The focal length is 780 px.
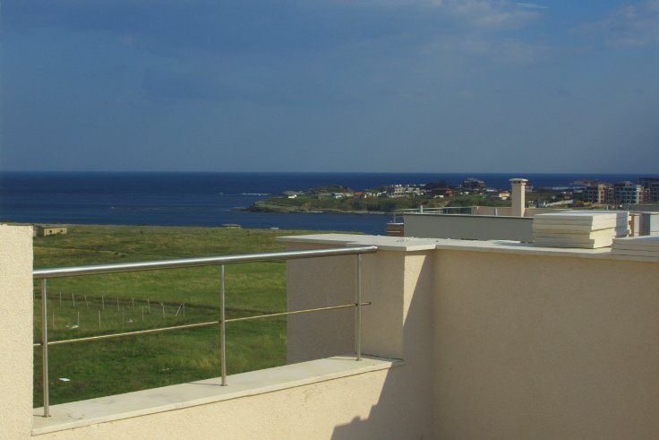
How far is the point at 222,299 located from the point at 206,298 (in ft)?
48.0

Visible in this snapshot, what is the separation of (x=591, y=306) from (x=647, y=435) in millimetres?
666

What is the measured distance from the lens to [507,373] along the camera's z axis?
4.30 meters

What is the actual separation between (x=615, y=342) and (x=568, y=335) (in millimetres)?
247

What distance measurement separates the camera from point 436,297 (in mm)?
4609

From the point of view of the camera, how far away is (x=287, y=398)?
3.87m

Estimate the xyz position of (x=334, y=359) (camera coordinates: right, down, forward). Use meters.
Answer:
(0.03, 0.79, 4.40)

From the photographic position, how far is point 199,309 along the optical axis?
55.4 ft

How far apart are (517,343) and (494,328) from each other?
0.15 meters

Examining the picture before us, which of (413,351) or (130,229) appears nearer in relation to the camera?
(413,351)

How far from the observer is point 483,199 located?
108ft

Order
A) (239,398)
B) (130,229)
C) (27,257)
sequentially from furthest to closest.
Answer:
(130,229) → (239,398) → (27,257)

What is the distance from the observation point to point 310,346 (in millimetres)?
5191

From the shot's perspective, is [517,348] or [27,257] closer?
[27,257]

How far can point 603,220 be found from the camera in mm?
4102

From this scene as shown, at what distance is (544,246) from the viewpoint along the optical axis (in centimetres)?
423

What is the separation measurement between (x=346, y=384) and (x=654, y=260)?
1.66 metres

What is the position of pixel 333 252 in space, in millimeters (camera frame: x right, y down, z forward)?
(21, 169, 4098)

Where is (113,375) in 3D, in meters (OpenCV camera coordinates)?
(-2.95, 2.11, 10.66)

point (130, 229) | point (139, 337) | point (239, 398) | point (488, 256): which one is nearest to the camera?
point (239, 398)

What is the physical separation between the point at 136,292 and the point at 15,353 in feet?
53.2

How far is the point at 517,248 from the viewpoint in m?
4.22

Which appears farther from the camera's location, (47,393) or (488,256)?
(488,256)
